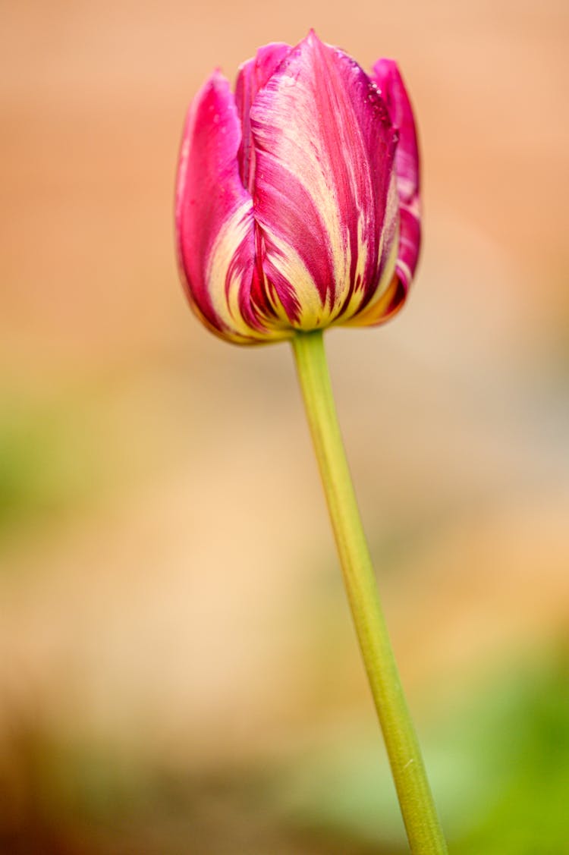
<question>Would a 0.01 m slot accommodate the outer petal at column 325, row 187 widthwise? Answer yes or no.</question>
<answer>No.</answer>
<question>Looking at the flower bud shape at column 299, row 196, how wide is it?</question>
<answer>~0.047 m.</answer>
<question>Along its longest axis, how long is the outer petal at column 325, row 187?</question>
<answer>~0.055 m.</answer>
